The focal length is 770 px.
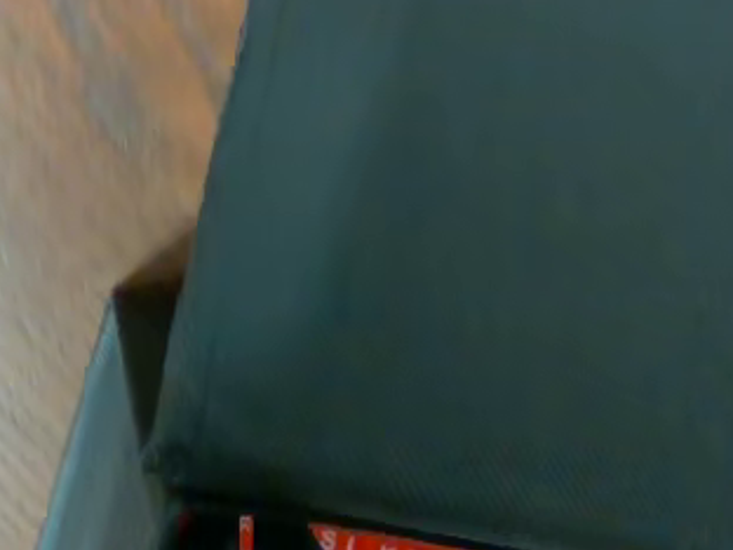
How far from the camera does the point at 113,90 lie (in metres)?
0.138

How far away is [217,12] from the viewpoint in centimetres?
14.2

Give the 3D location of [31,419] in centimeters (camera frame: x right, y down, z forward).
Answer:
(-6.8, 3.0, 14.7)

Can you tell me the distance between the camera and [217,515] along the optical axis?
83 mm

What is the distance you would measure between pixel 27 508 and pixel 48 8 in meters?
0.101

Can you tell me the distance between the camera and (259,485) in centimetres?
8.5

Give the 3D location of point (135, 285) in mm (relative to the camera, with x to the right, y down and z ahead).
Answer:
(-47, 2, 149)

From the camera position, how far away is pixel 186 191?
14.8cm

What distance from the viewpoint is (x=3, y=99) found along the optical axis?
13.2cm

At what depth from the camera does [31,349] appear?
14.4 cm

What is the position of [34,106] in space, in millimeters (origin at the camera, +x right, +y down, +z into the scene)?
(-62, -31, 134)

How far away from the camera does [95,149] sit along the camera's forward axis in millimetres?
140

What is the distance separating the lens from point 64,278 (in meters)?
0.143
